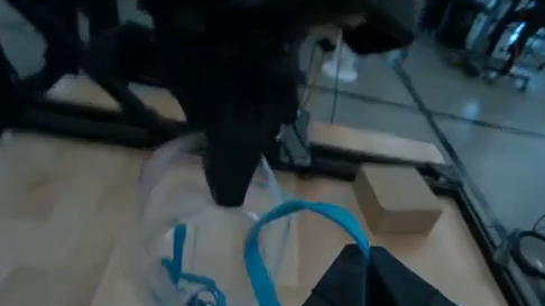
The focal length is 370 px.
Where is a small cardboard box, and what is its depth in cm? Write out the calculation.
Position in the image: (398, 203)
Opposite edges: (358, 199), (436, 198)
Size in the image = √((436 − 358)² + (199 − 198)²) = 78 px
Actual size ≈ 12.3 cm
Depth = focal length × actual size ÷ size in the image = 370 × 12.3 ÷ 78 = 58.3 cm
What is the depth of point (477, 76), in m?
4.271
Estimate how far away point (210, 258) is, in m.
0.433
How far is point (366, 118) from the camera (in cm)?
273.2
